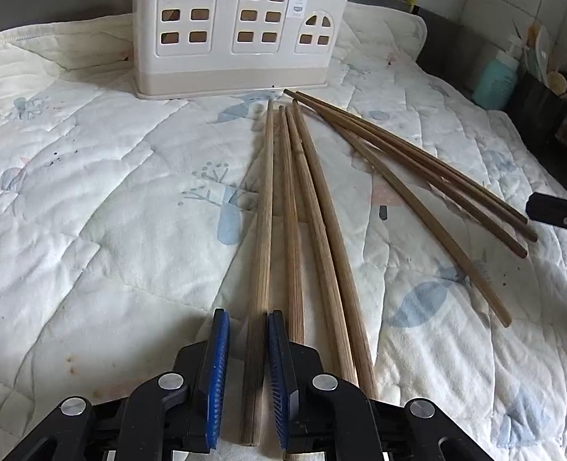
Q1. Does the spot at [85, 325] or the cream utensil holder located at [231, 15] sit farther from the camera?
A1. The cream utensil holder located at [231, 15] is the farther one.

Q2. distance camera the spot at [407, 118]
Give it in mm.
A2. Somewhere near 302 millimetres.

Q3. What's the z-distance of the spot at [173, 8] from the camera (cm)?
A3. Looks like 18.3 centimetres.

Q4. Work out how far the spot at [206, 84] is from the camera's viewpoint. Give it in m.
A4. It's roughly 0.243 metres from the lens.

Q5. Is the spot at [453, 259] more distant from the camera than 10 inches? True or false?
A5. False

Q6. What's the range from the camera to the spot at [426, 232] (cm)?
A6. About 18.6 centimetres from the camera.

